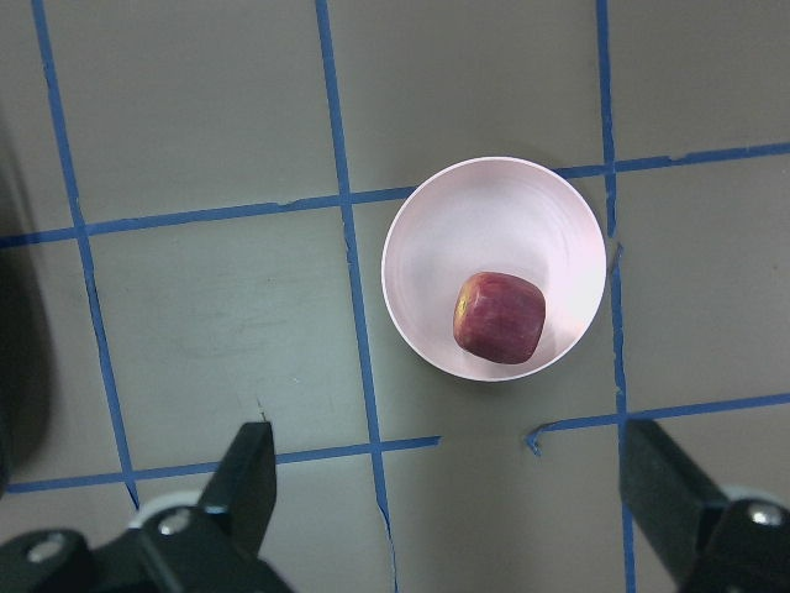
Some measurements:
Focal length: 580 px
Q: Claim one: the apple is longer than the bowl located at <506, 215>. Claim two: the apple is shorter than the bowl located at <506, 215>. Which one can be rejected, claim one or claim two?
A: claim one
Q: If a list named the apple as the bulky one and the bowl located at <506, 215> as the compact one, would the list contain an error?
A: yes
